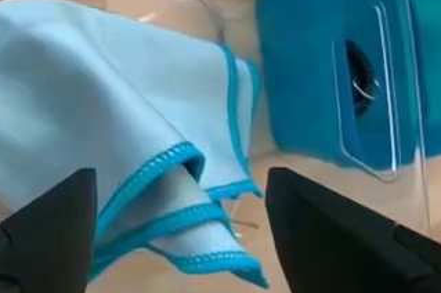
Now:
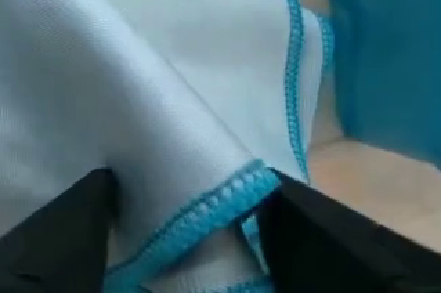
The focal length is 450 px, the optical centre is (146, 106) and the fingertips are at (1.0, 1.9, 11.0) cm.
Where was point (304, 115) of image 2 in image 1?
[242, 129]
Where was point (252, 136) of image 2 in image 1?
[205, 143]
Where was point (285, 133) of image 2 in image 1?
[229, 143]
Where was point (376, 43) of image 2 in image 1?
[289, 80]
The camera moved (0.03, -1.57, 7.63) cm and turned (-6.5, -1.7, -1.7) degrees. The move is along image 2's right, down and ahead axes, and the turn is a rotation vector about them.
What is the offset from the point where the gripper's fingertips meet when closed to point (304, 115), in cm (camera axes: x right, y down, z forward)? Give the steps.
Match in image 1: (242, 129)
Lens distortion: small
With the camera's turn undone = (242, 129) rotated by (6.5, 1.7, 1.7) degrees = (256, 81)
Shift in x = 256 − 304 = -48 px
Pixels from centre = 256 − 146 = 110 px
Depth = (focal length × move right − pixels from centre × move ahead) / shift = (450 × 0.03 − 110 × 7.63) / (-48) = (13.5 − 839.3) / (-48) = -825.8 / (-48) = 17.2 cm
Right of the camera = (x − centre x) × depth / focal length = (304 − 146) × 17.2 / 450 = 6.0 cm
Down from the camera = (y − centre y) × depth / focal length = (115 − 106) × 17.2 / 450 = 0.3 cm
Offset = (right, down, depth) − fingertips = (6.0, 0.3, 17.2) − (1.0, 1.9, 11.0) = (5.0, -1.6, 6.2) cm
Would the fingertips close on that exact spot? no
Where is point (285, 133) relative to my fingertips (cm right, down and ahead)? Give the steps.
Match in image 1: (229, 143)
Lens distortion: small
With the camera's turn undone = (229, 143) rotated by (6.5, 1.7, 1.7) degrees = (242, 95)
Shift in x = 242 − 285 = -43 px
Pixels from centre = 242 − 146 = 96 px
Depth = (focal length × move right − pixels from centre × move ahead) / shift = (450 × 0.03 − 96 × 7.63) / (-43) = (13.5 − 732.48) / (-43) = -718.98 / (-43) = 16.7 cm
Right of the camera = (x − centre x) × depth / focal length = (285 − 146) × 16.7 / 450 = 5.2 cm
Down from the camera = (y − centre y) × depth / focal length = (133 − 106) × 16.7 / 450 = 1.0 cm
Offset = (right, down, depth) − fingertips = (5.2, 1.0, 16.7) − (1.0, 1.9, 11.0) = (4.2, -0.9, 5.7) cm
Would the fingertips close on that exact spot? no
